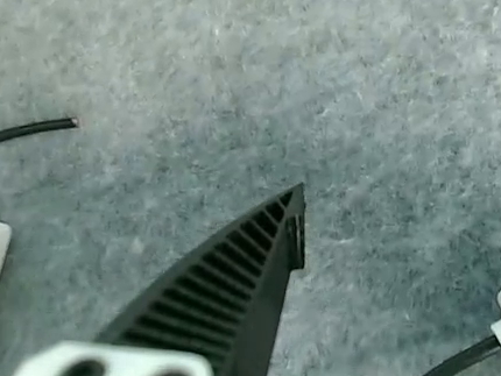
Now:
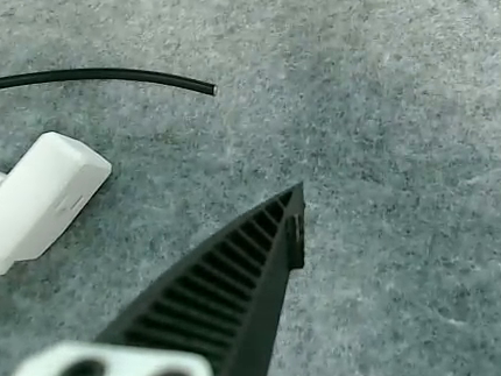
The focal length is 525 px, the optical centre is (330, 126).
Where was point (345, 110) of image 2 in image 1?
[198, 93]
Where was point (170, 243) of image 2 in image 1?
[86, 272]
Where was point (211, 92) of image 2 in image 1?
[74, 125]
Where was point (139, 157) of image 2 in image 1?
[32, 207]
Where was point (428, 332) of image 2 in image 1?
[328, 258]
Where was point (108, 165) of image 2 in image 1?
[6, 227]
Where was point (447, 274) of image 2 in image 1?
[329, 202]
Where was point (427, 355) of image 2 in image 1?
[332, 277]
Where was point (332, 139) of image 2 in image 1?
[195, 124]
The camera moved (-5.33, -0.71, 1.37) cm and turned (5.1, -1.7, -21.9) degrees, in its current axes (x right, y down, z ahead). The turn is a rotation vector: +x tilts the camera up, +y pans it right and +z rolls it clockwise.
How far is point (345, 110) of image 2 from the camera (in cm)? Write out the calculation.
Same point in image 1: (198, 93)
Lens distortion: small
Corrected for the turn = (198, 93) rotated by (-5.1, 1.7, 21.9) degrees = (228, 95)
Parallax in x = 228 − 345 = -117 px
Pixels from centre = 228 − 330 = -102 px
Depth = (focal length × move right − pixels from centre × move ahead) ÷ parallax = (525 × (-5.33) − (-102) × 1.37) ÷ (-117) = (-2798.25 − (-139.74)) ÷ (-117) = -2658.51 ÷ (-117) = 22.7 cm
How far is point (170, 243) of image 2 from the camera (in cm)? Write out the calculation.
Same point in image 1: (86, 272)
Lens distortion: small
Corrected for the turn = (86, 272) rotated by (-5.1, 1.7, 21.9) degrees = (54, 219)
Parallax in x = 54 − 170 = -116 px
Pixels from centre = 54 − 330 = -276 px
Depth = (focal length × move right − pixels from centre × move ahead) ÷ parallax = (525 × (-5.33) − (-276) × 1.37) ÷ (-116) = (-2798.25 − (-378.12)) ÷ (-116) = -2420.13 ÷ (-116) = 20.9 cm
